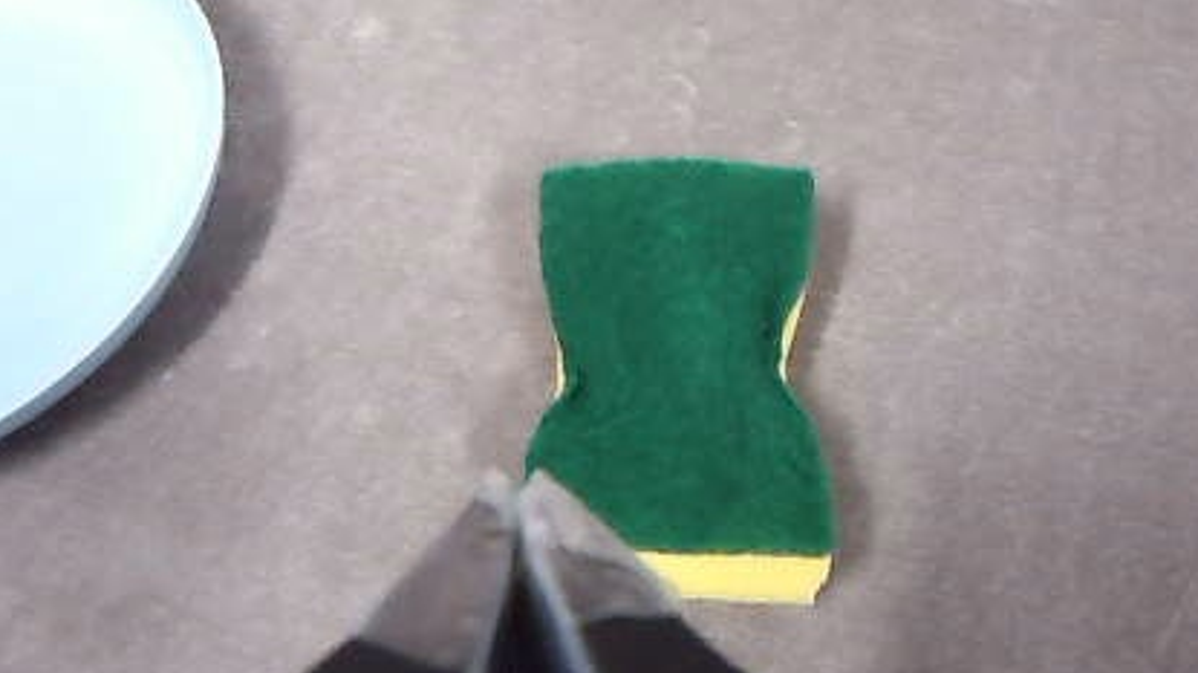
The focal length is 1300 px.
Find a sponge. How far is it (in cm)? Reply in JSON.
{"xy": [674, 428], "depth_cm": 28.0}
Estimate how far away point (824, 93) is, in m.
0.36
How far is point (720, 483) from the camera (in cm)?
27.1
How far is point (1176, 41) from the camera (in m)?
0.36
